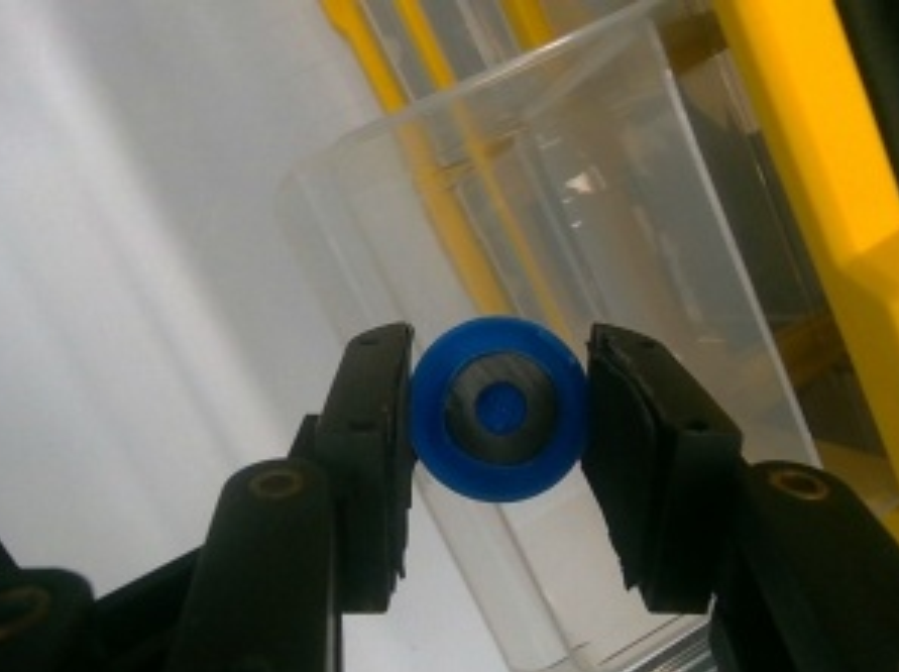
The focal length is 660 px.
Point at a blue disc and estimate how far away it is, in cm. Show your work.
Location: (497, 379)
Edge pixels: (499, 319), (499, 500)
Apparent size = 500 - 319 = 181 px
True size ~ 2.5 cm
Depth = focal length * true size / apparent size = 660 * 2.5 / 181 = 9.1 cm
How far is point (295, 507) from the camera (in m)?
0.067
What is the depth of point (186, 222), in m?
0.383
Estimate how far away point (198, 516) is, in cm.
40.2
